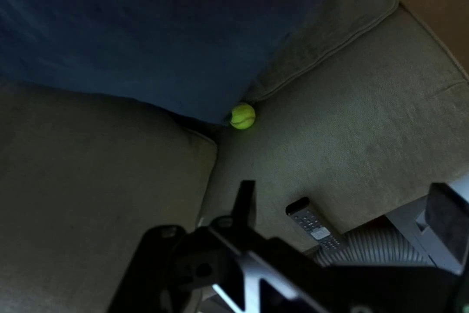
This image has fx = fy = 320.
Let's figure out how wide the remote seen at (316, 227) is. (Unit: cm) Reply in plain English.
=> Side to side, the width of the remote seen at (316, 227) is about 4.6 centimetres.
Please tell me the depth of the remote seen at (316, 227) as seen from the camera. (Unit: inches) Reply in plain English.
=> Looking through the camera, the remote seen at (316, 227) is about 24.5 inches away.
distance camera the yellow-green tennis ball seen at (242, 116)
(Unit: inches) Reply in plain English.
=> The yellow-green tennis ball seen at (242, 116) sits 27.9 inches from the camera.
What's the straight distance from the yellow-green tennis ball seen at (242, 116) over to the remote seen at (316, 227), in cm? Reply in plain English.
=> The yellow-green tennis ball seen at (242, 116) and the remote seen at (316, 227) sit about 28.9 centimetres from each other.
